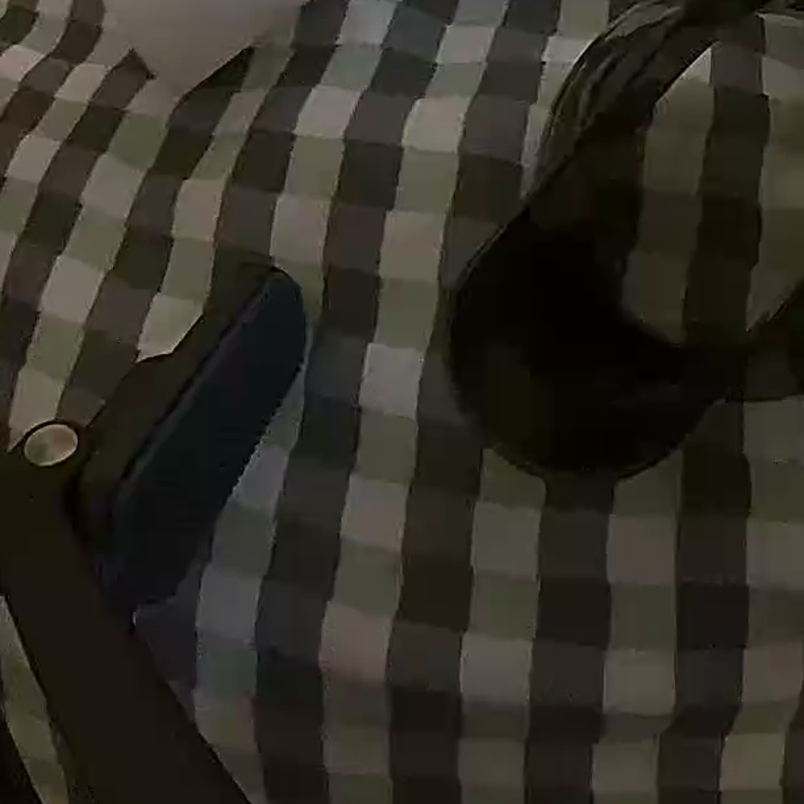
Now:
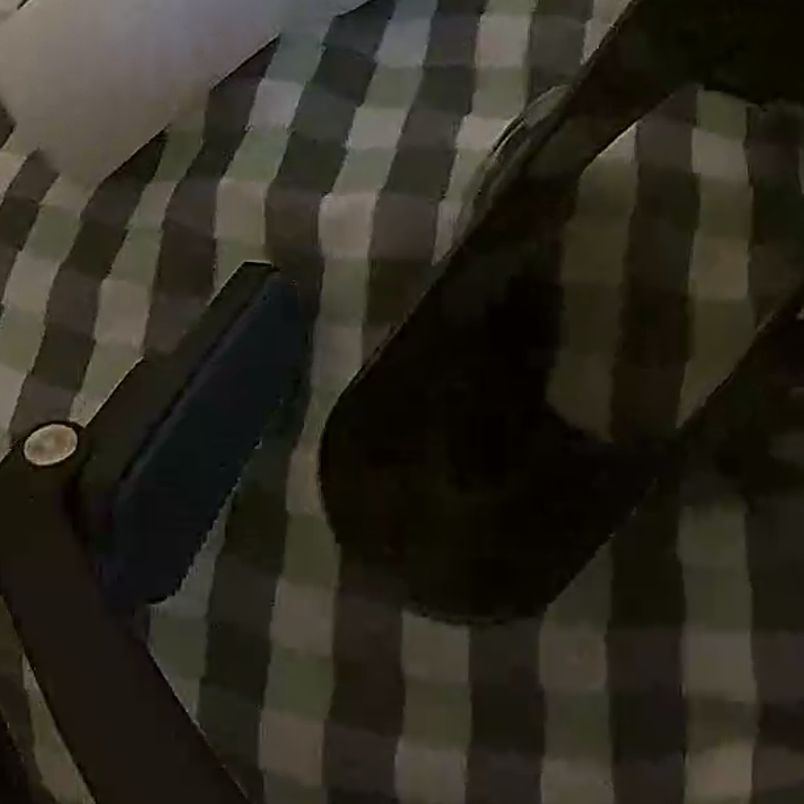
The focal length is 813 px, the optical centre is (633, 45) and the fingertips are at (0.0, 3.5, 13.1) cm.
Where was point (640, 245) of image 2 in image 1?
[716, 157]
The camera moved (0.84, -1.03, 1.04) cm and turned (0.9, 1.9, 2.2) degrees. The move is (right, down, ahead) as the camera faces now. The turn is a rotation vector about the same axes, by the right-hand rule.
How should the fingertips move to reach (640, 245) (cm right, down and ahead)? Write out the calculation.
Same point in image 1: (716, 157)
Lens distortion: small
Corrected for the turn = (716, 157) rotated by (-0.9, -1.9, -2.2) degrees = (693, 167)
Disparity in y = 167 − 245 = -78 px
Pixels from centre = 167 − 45 = 122 px
Depth = (focal length × move down − pixels from centre × move ahead) / disparity = (813 × (-1.03) − 122 × 1.04) / (-78) = (-837.39 − 126.88) / (-78) = -964.27 / (-78) = 12.4 cm
Right of the camera = (x − centre x) × depth / focal length = (640 − 633) × 12.4 / 813 = 0.1 cm
Down from the camera = (y − centre y) × depth / focal length = (245 − 45) × 12.4 / 813 = 3.1 cm
From the fingertips = (right, down, depth) − fingertips = (0.1, 3.1, 12.4) − (0.0, 3.5, 13.1) = (0.1, -0.4, -0.7) cm
Between the fingers? yes
